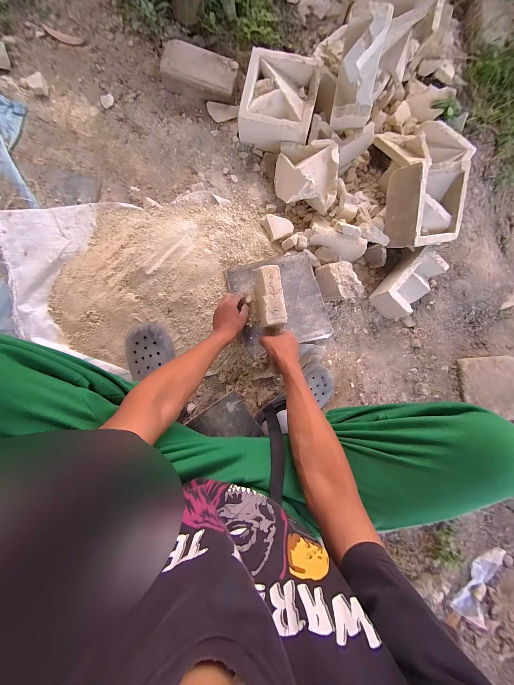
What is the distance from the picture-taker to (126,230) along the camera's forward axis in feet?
2.089

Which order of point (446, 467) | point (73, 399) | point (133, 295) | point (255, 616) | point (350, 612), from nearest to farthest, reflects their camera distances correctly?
point (255, 616) → point (350, 612) → point (73, 399) → point (446, 467) → point (133, 295)

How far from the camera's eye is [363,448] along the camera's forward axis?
384 millimetres

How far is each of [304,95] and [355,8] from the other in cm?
17.1

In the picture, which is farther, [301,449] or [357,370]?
[357,370]

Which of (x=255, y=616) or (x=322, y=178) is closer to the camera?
(x=255, y=616)

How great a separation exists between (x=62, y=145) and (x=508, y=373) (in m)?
1.478

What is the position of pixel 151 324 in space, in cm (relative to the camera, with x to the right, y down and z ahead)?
(-25.6, -4.4, 57.8)

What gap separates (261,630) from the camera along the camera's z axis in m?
0.165

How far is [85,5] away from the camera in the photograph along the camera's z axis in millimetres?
702

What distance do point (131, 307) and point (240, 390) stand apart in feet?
1.215

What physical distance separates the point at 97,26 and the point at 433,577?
1913 millimetres

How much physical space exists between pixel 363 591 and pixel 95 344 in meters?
0.704

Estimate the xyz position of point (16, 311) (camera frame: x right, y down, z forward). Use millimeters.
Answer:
(-607, -77, 599)

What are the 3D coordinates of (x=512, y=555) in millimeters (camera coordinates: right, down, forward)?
(826, 687, 765)

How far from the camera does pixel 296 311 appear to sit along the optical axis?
25.77 inches

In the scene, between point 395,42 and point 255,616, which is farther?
point 395,42

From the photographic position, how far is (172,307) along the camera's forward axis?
627 millimetres

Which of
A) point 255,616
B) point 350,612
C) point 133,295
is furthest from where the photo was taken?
point 133,295

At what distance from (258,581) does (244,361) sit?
1.601ft

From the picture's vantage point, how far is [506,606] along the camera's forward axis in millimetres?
751

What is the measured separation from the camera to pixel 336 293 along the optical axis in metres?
0.677

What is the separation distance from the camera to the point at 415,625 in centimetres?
19.8
